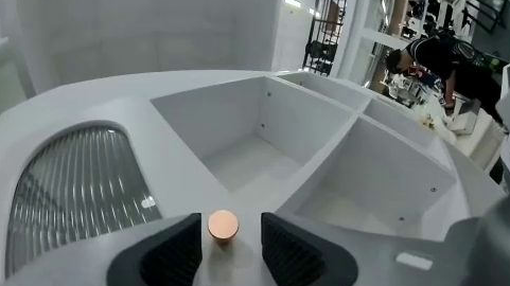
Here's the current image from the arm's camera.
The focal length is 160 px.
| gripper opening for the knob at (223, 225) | 2.2 cm |
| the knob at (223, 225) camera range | 9.8 cm |
